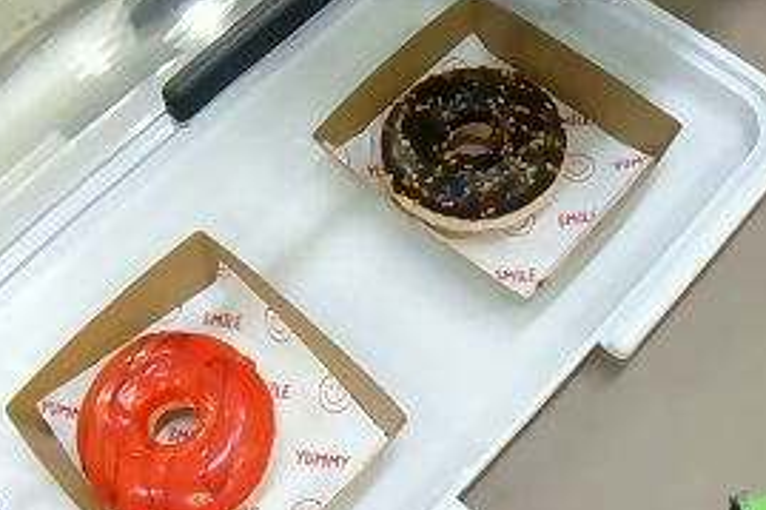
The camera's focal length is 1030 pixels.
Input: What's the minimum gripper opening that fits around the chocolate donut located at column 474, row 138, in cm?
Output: 9 cm wide.
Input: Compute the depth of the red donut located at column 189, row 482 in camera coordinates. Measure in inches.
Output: About 17 in from the camera.
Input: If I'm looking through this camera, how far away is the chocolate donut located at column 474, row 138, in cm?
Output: Its depth is about 51 cm.
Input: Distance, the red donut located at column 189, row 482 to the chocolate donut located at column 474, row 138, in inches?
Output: Somewhere around 9 in.
